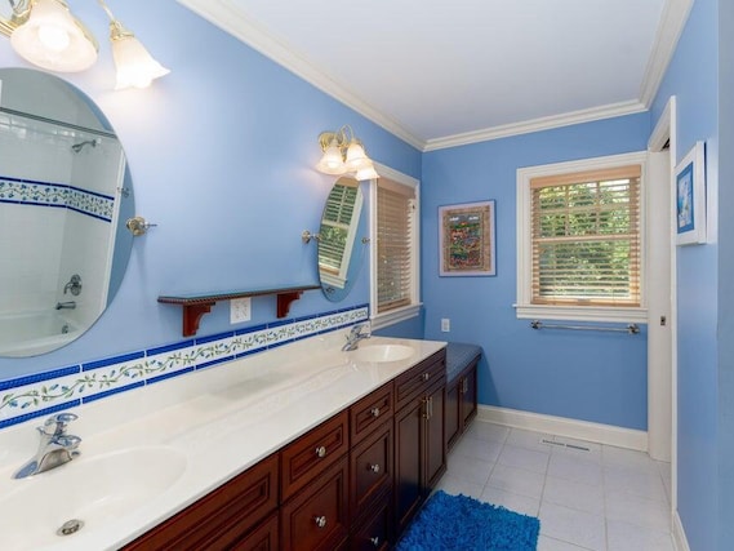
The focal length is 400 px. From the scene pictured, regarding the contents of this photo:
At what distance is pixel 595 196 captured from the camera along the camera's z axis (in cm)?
306

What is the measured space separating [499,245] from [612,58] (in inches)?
58.0

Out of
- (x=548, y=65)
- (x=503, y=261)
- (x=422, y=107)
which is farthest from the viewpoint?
(x=503, y=261)

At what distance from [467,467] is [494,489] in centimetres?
27

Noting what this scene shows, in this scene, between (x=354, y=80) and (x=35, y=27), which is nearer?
(x=35, y=27)

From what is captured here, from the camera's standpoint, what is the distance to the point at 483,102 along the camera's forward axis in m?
2.78

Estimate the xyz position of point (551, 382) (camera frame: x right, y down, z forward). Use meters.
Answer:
(1.44, 0.84, 3.21)

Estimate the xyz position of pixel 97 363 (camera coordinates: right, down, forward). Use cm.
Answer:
(-85, 28, 123)

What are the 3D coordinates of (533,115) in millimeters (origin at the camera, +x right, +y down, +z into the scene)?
(1232, -1189, 3042)

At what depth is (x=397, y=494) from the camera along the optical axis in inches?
75.7

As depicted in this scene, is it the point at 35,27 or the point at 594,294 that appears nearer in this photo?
the point at 35,27

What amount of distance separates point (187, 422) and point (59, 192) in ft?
2.68

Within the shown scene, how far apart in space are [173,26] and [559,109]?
2566 millimetres

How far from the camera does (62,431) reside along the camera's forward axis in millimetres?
1039

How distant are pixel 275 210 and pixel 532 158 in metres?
2.22

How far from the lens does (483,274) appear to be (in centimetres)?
342

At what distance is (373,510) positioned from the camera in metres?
1.71

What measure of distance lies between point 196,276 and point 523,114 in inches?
103

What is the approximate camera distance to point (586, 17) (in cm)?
188

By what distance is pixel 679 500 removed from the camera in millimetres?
2011

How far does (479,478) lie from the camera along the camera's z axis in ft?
8.48

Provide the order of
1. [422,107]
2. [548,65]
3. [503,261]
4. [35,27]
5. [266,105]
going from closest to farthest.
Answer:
[35,27]
[266,105]
[548,65]
[422,107]
[503,261]

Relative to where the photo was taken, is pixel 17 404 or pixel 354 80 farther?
pixel 354 80
